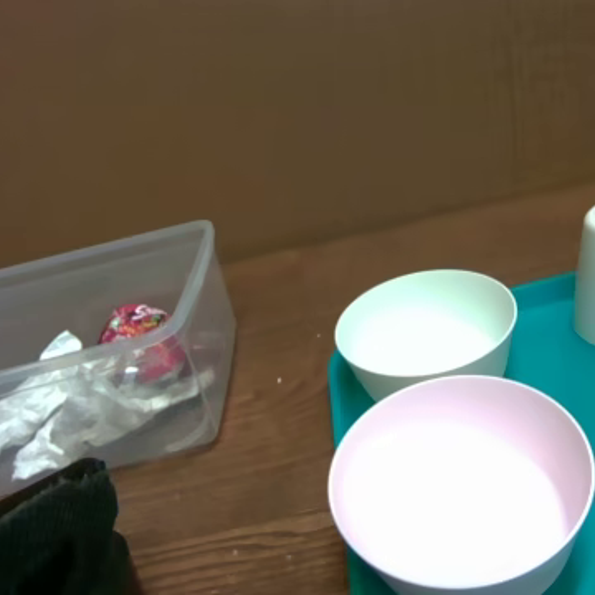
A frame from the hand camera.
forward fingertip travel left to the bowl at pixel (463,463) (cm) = 15
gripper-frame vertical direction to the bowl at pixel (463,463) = down
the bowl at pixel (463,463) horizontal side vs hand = right
